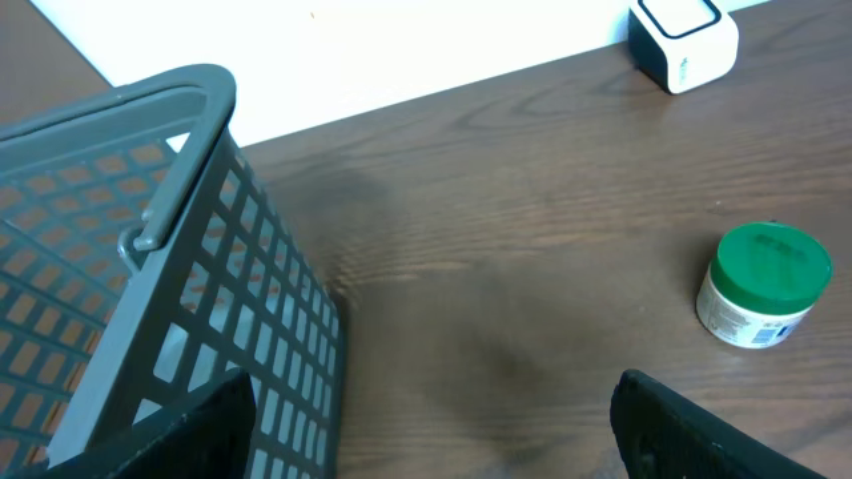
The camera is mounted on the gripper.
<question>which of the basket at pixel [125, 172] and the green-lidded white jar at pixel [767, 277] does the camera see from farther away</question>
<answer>the basket</answer>
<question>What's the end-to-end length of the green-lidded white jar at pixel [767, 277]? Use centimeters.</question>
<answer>9.9 cm</answer>
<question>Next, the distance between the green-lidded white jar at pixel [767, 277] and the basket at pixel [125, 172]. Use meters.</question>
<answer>0.489 m</answer>
